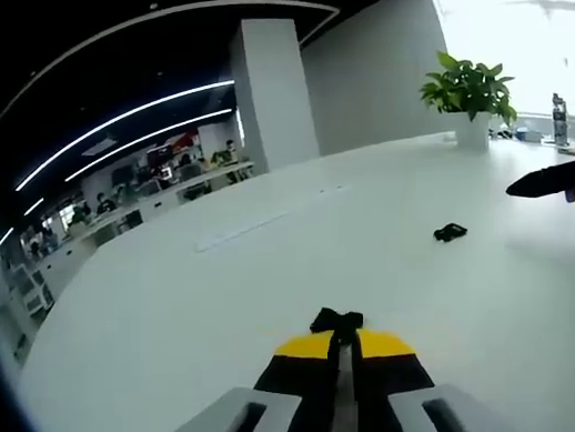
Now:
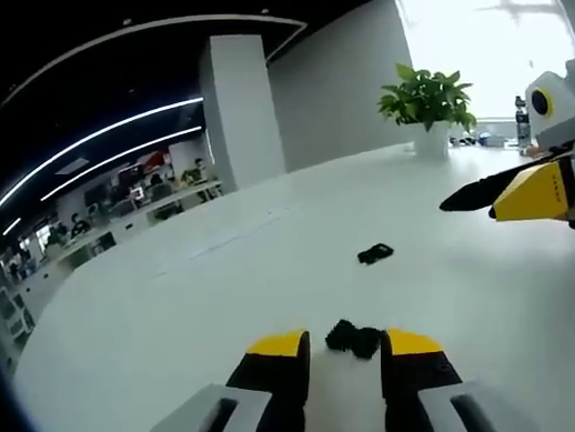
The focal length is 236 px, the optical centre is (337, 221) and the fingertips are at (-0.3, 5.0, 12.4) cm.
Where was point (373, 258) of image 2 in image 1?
[449, 236]
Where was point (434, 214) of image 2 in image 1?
[491, 201]
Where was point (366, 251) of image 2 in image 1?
[441, 229]
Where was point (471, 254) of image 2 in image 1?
[532, 240]
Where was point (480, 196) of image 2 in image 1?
[542, 184]
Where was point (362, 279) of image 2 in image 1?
[435, 258]
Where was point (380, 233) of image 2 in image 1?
[441, 214]
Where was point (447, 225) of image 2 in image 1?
[508, 212]
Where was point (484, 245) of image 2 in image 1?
[542, 234]
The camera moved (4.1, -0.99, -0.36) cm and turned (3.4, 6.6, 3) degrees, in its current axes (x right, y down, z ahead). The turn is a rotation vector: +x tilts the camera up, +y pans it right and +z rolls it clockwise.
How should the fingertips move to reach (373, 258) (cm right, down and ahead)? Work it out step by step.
Same point in image 1: (449, 236)
Lens distortion: too large to triangulate
Depth ≈ 21.0 cm
Right of the camera = (x - centre x) * depth / focal length = (373 - 337) * 21.0 / 236 = 3.2 cm
Down from the camera = (y - centre y) * depth / focal length = (258 - 221) * 21.0 / 236 = 3.3 cm
Offset = (right, down, depth) - fingertips = (3.2, 3.3, 21.0) - (-0.3, 5.0, 12.4) = (3.5, -1.7, 8.6) cm
Between the fingers? no
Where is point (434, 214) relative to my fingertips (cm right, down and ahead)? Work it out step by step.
Same point in image 1: (491, 201)
Lens distortion: too large to triangulate
Depth ≈ 28.0 cm
Right of the camera ≈ 12.2 cm
Down from the camera ≈ -0.9 cm
Offset = (right, down, depth) - fingertips = (12.2, -0.9, 28.0) - (-0.3, 5.0, 12.4) = (12.5, -5.9, 15.6) cm
Between the fingers? no
